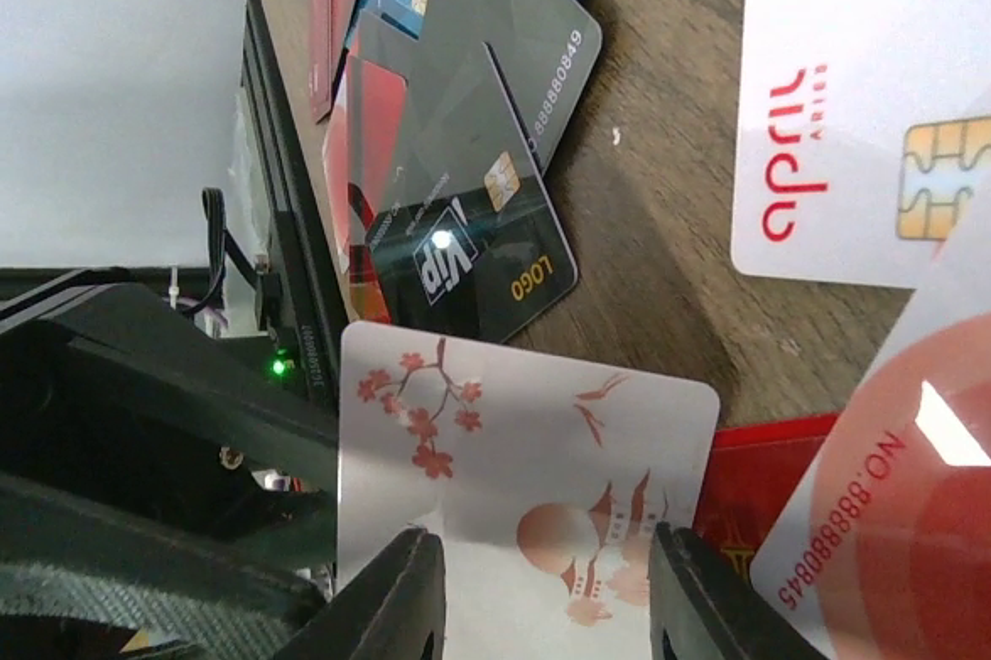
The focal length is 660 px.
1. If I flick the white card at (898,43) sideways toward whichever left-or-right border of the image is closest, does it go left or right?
right
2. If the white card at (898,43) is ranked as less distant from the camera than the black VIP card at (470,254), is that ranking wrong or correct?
correct
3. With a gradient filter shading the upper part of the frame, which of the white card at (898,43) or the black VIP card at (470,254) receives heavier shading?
the white card
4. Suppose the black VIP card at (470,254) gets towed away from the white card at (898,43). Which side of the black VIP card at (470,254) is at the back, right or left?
right
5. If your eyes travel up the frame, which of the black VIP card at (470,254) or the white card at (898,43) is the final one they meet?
the white card
